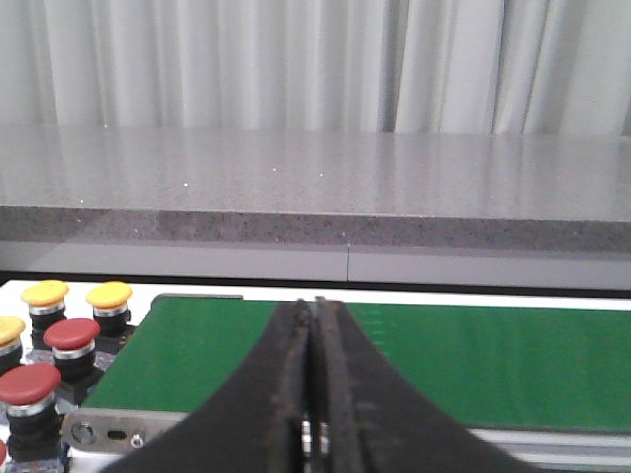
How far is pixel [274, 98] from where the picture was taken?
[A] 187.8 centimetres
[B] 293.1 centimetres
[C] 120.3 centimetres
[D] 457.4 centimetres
[C] 120.3 centimetres
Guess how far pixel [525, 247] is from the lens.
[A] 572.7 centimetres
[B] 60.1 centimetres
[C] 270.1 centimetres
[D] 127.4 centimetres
[B] 60.1 centimetres
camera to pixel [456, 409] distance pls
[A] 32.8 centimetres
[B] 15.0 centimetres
[A] 32.8 centimetres
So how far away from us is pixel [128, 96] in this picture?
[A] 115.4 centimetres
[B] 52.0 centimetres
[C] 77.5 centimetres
[A] 115.4 centimetres
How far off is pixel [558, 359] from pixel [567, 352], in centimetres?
1.3 centimetres
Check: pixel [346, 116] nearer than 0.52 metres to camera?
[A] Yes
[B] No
[B] No
